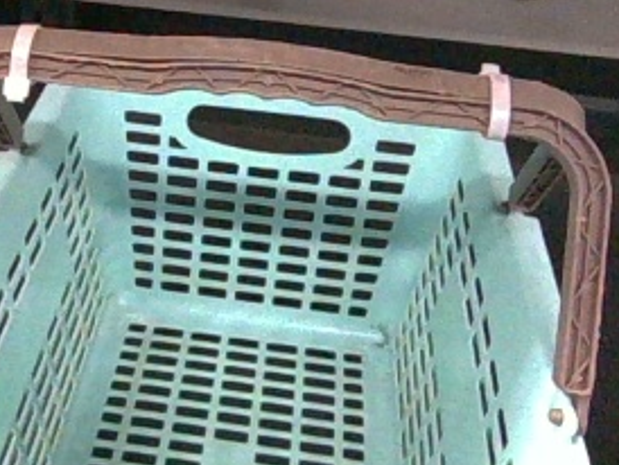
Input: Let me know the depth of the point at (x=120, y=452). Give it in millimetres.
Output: 570 mm
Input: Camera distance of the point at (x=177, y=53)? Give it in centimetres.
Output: 35.9 cm
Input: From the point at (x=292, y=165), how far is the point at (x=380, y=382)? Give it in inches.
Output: 6.5 in
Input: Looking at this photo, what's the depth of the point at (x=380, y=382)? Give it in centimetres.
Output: 64.5 cm
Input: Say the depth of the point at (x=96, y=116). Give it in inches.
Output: 22.4 in
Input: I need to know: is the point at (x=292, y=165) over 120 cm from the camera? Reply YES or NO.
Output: NO
